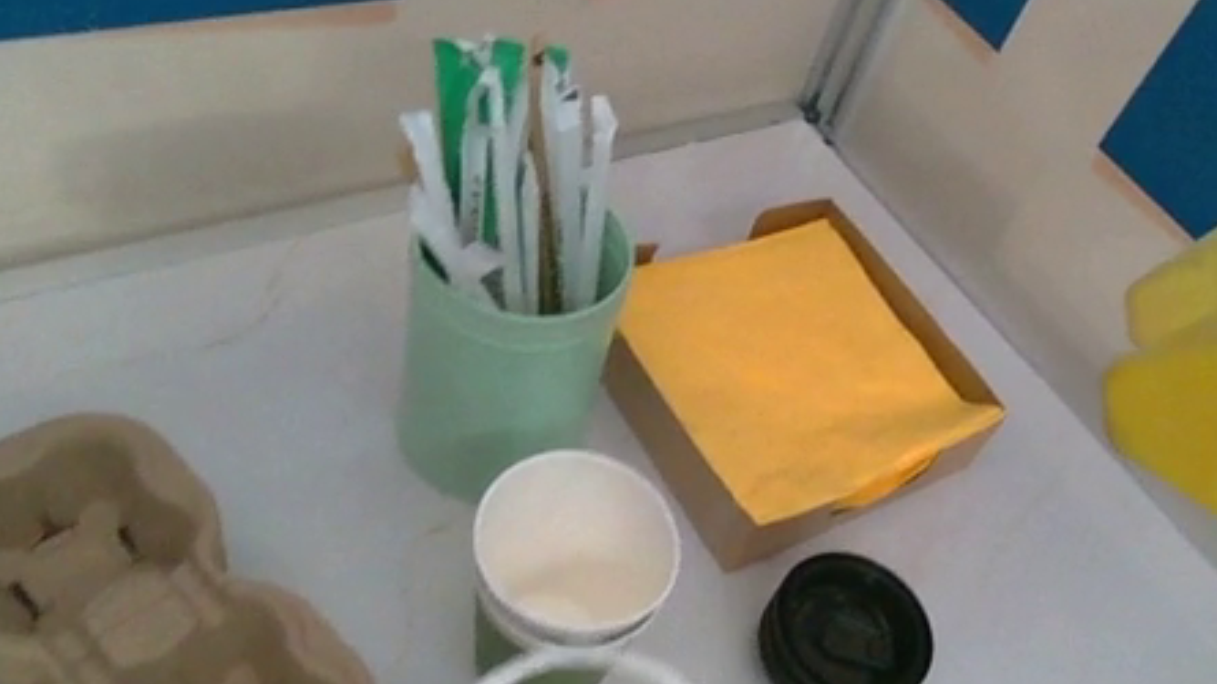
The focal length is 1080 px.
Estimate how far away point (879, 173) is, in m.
0.962
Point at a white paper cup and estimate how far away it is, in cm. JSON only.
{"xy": [578, 554], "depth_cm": 46.1}
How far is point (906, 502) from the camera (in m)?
0.693
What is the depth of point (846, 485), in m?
0.615
